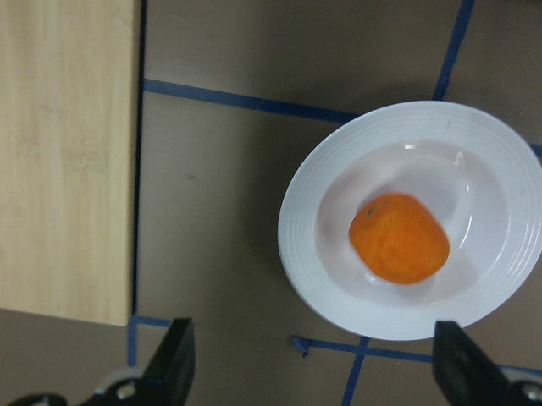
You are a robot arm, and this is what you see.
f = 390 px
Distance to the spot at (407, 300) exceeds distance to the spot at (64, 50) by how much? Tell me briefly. It's 71 millimetres farther away.
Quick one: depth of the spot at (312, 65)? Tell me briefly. Estimated at 309 millimetres.
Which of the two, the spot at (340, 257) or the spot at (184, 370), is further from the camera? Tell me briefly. Probably the spot at (340, 257).
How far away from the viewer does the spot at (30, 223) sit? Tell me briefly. That's 347 millimetres.
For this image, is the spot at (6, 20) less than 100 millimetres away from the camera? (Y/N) N
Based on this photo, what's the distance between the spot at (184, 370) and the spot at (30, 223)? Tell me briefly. Close to 284 millimetres.
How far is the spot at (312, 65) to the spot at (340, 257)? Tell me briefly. Close to 167 millimetres.
